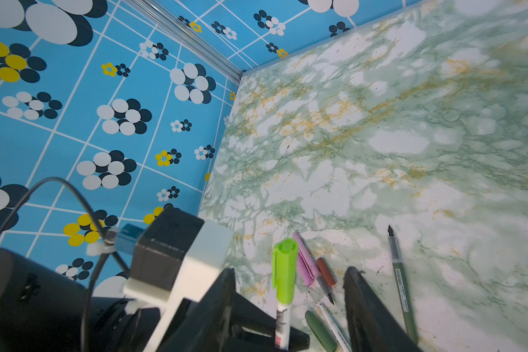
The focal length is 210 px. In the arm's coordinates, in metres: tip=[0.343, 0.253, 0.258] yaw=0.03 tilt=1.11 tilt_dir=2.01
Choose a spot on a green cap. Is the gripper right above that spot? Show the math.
Green cap: at (286, 249)
Spot straight below the gripper: (408, 278)
Gap right in the picture ~ -0.012 m
Gap up in the picture ~ 0.013 m
Picture right, in the arm's axes = (cos(yaw), sin(yaw)) = (cos(0.03), sin(0.03)) = (1.000, 0.030)
Picture up, in the arm's axes = (-sin(yaw), cos(yaw)) = (-0.030, 1.000)
Move = gap right * picture right + gap up * picture up = -0.012 * (1.000, 0.030) + 0.013 * (-0.030, 1.000) = (-0.012, 0.013) m
Target = tip + move = (0.343, 0.253) + (-0.012, 0.013) = (0.331, 0.266) m
Length of the move = sqrt((-0.012)**2 + 0.013**2) = 0.018 m
Lined up (within 0.02 m)? 0.018 < 0.02, so yes
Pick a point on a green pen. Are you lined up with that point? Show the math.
Green pen: at (396, 260)
Spot straight below the gripper: (408, 278)
Gap right in the picture ~ -0.007 m
Gap up in the picture ~ 0.020 m
Picture right, in the arm's axes = (cos(yaw), sin(yaw)) = (cos(0.03), sin(0.03)) = (1.000, 0.030)
Picture up, in the arm's axes = (-sin(yaw), cos(yaw)) = (-0.030, 1.000)
Move = gap right * picture right + gap up * picture up = -0.007 * (1.000, 0.030) + 0.020 * (-0.030, 1.000) = (-0.008, 0.020) m
Target = tip + move = (0.343, 0.253) + (-0.008, 0.020) = (0.335, 0.273) m
Length of the move = sqrt((-0.008)**2 + 0.020**2) = 0.022 m
Lined up (within 0.02 m)? 0.022 >= 0.02, so no
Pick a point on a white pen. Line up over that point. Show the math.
White pen: at (328, 317)
Spot straight below the gripper: (408, 278)
Gap right in the picture ~ -0.118 m
Gap up in the picture ~ -0.045 m
Picture right, in the arm's axes = (cos(yaw), sin(yaw)) = (cos(0.03), sin(0.03)) = (1.000, 0.030)
Picture up, in the arm's axes = (-sin(yaw), cos(yaw)) = (-0.030, 1.000)
Move = gap right * picture right + gap up * picture up = -0.118 * (1.000, 0.030) + (-0.045) * (-0.030, 1.000) = (-0.117, -0.049) m
Target = tip + move = (0.343, 0.253) + (-0.117, -0.049) = (0.226, 0.204) m
Length of the move = sqrt((-0.117)**2 + (-0.049)**2) = 0.127 m
Already lined up (within 0.02 m)? 0.127 >= 0.02, so no
